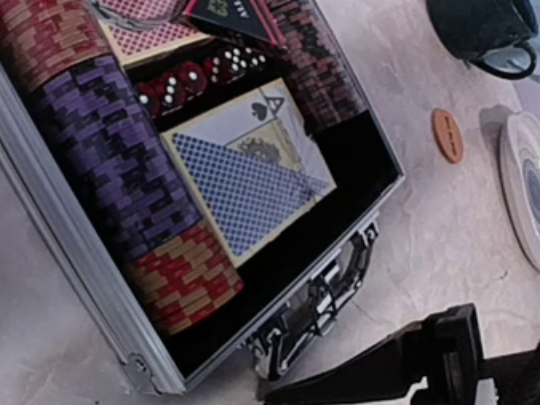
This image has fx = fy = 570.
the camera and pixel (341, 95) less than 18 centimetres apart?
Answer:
No.
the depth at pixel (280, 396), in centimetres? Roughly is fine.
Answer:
From where the picture was taken, pixel (280, 396) is about 25 centimetres away.
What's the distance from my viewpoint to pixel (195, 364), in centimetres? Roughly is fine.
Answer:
The camera sees pixel (195, 364) at a depth of 20 centimetres.
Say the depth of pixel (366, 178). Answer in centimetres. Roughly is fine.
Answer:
In camera coordinates, pixel (366, 178) has a depth of 32 centimetres.
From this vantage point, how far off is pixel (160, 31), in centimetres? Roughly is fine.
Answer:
From where the picture was taken, pixel (160, 31) is about 24 centimetres away.
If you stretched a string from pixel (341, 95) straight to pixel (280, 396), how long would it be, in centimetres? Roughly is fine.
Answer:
Measured in 3D, the distance from pixel (341, 95) to pixel (280, 396) is 16 centimetres.
